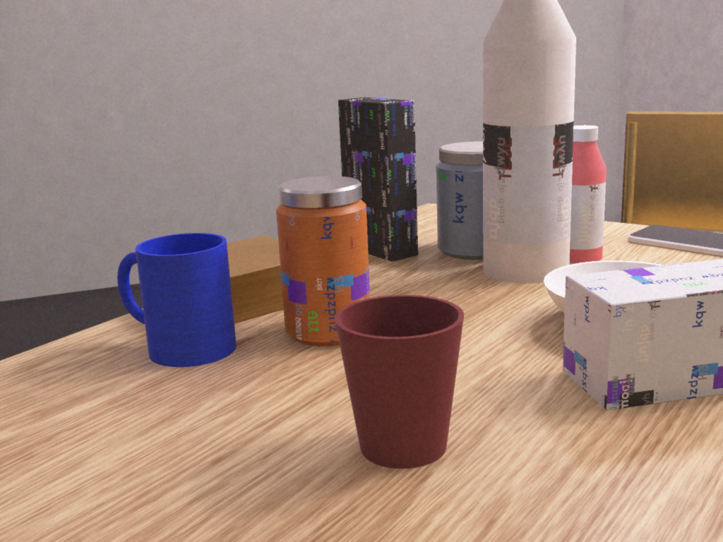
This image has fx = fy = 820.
### which of the mug at pixel (x=182, y=298) and the spot at pixel (x=666, y=495) does the camera see from farther away
the mug at pixel (x=182, y=298)

### which of the box at pixel (x=383, y=170) and the jar at pixel (x=321, y=254) does the camera see from farther away
the box

### which of the spot at pixel (x=469, y=214) and the cup at pixel (x=401, y=375) does the camera see from farther away
the spot at pixel (x=469, y=214)

### which of the spot at pixel (x=188, y=317) and the spot at pixel (x=63, y=191) does the camera see from farther away
the spot at pixel (x=63, y=191)

